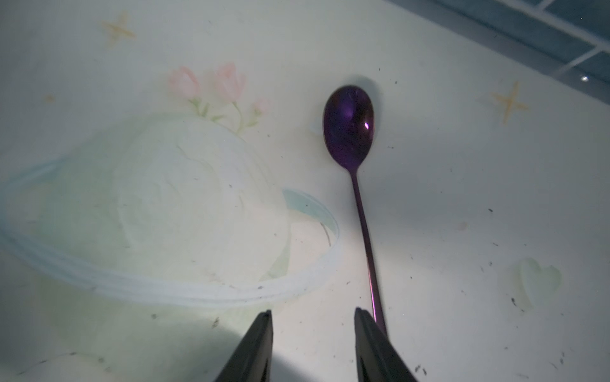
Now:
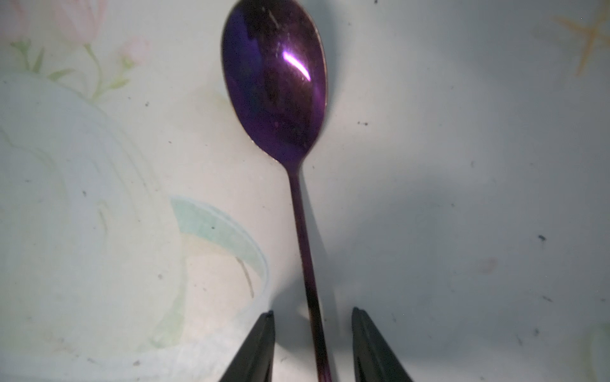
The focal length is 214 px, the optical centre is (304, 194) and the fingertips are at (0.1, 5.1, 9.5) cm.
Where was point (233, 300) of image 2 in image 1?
[318, 248]
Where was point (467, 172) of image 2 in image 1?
[448, 174]
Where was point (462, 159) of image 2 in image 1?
[445, 166]
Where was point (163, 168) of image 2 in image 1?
[277, 171]
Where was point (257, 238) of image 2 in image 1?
[332, 211]
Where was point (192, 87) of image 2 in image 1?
[294, 126]
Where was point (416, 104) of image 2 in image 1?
[419, 137]
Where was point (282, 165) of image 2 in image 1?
[347, 170]
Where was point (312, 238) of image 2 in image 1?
[365, 210]
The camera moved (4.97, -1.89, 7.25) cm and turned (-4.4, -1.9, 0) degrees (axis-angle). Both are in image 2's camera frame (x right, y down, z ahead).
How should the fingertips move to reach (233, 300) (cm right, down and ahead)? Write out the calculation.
Same point in image 1: (318, 248)
Lens distortion: small
Without the rotation = (318, 248) rotated by (4.4, 1.9, 0) degrees = (325, 231)
Disparity in x = 325 - 233 = 92 px
Pixels from centre = 325 - 304 = 21 px
Depth = (focal length * move right - pixels from centre * move ahead) / disparity = (214 * 4.97 - 21 * 7.25) / 92 = (1063.58 - 152.25) / 92 = 911.33 / 92 = 9.9 cm
Right of the camera ≈ -3.3 cm
Down from the camera ≈ 4.5 cm
Offset = (right, down, depth) - fingertips = (-3.3, 4.5, 9.9) - (0.1, 5.1, 9.5) = (-3.4, -0.6, 0.4) cm
Between the fingers? maybe
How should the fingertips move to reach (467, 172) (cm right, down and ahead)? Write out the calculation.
Same point in image 1: (448, 174)
Lens distortion: small
Without the rotation = (448, 174) rotated by (4.4, 1.9, 0) degrees = (460, 157)
Disparity in y = 157 - 172 = -15 px
Pixels from centre = 157 - 194 = -37 px
Depth = (focal length * move down - pixels from centre * move ahead) / disparity = (214 * (-1.89) - (-37) * 7.25) / (-15) = (-404.46 - (-268.25)) / (-15) = -136.21 / (-15) = 9.1 cm
Right of the camera = (x - centre x) * depth / focal length = (467 - 304) * 9.1 / 214 = 6.9 cm
Down from the camera = (y - centre y) * depth / focal length = (172 - 194) * 9.1 / 214 = -0.9 cm
Offset = (right, down, depth) - fingertips = (6.9, -0.9, 9.1) - (0.1, 5.1, 9.5) = (6.8, -6.0, -0.4) cm
Between the fingers? no
